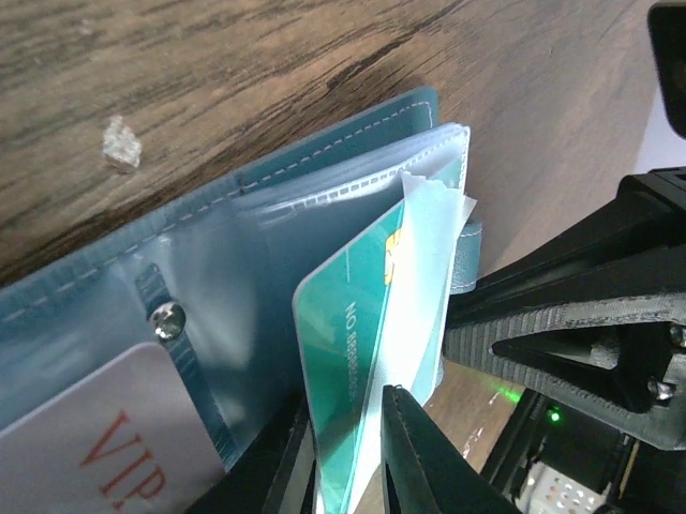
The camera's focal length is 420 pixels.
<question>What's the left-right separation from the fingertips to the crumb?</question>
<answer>left 0.030 metres</answer>
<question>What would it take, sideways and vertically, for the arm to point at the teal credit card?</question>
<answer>left 0.001 metres, up 0.025 metres</answer>
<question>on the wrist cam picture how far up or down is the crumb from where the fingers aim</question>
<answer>up 0.063 metres</answer>
